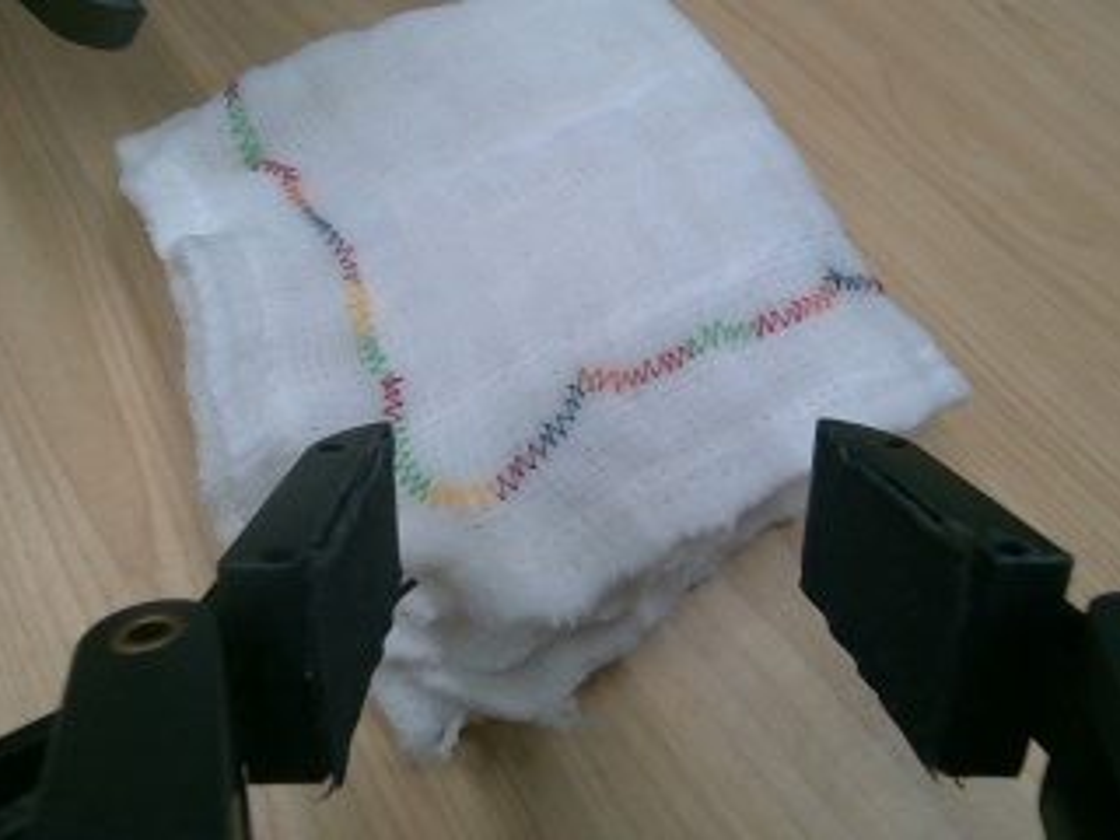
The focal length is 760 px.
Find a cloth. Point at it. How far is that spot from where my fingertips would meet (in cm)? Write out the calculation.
Where the fingertips would meet: at (597, 478), depth ~ 11.2 cm
Cloth: at (498, 239), depth ~ 14.6 cm
Forward = object depth - fingertip depth = 14.6 - 11.2 = 3.4 cm
Right of the fingertips ~ -1.6 cm
Down from the fingertips ~ -4.3 cm
Straight-line distance = sqrt(forward**2 + right**2 + down**2) = sqrt(3.4**2 + (-1.6)**2 + (-4.3)**2) = 5.7 cm
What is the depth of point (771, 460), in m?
0.135
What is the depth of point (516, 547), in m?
0.123
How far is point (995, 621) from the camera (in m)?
0.066
